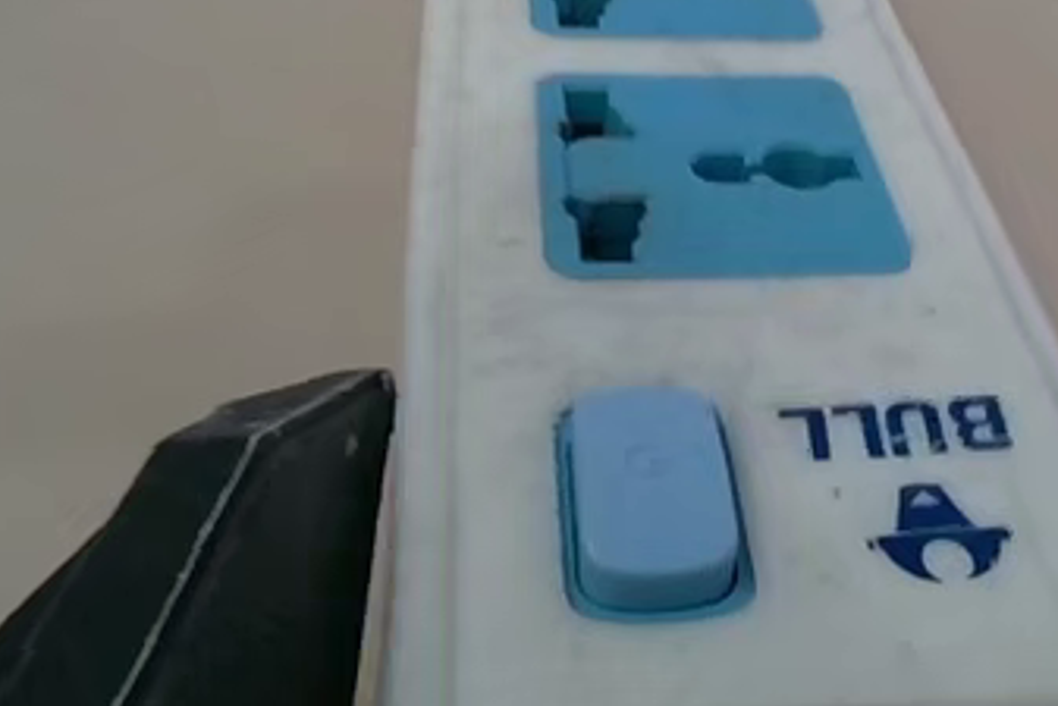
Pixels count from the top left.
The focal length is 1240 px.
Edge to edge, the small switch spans 1.3 cm.
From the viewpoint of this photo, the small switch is 8.8 cm away.
